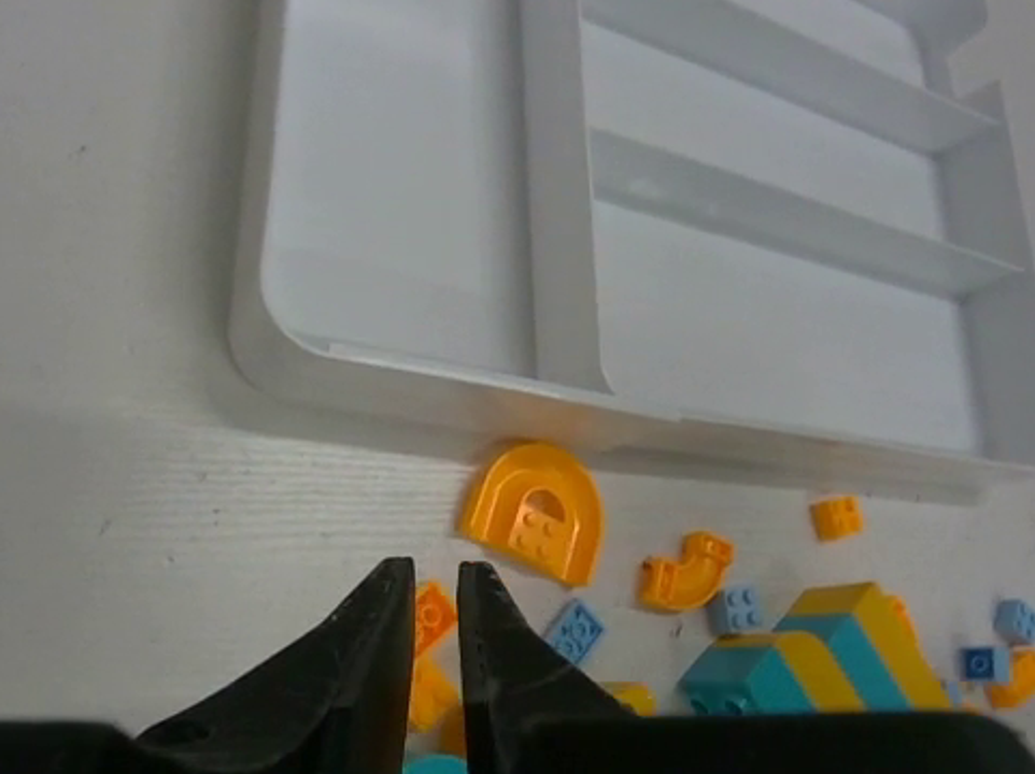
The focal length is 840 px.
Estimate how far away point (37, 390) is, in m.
0.221
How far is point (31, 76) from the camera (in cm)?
23.6
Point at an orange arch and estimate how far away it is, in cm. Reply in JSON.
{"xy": [534, 510], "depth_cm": 27.4}
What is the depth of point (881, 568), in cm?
35.9
